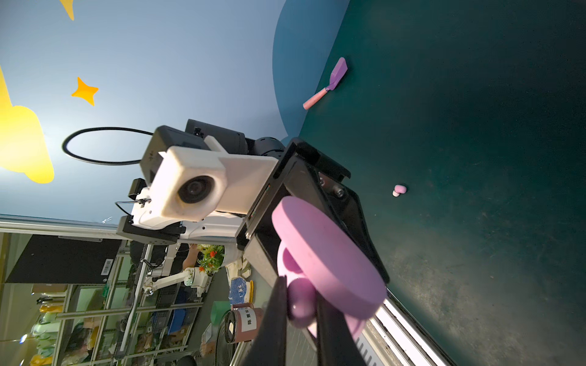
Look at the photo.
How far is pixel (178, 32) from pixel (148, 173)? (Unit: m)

That's roughly 0.636 meters.

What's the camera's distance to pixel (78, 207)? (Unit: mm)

It's 618 millimeters away.

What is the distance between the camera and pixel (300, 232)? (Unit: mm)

Looks like 80 millimeters.

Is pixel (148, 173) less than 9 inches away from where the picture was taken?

yes

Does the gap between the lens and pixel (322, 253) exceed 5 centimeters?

yes

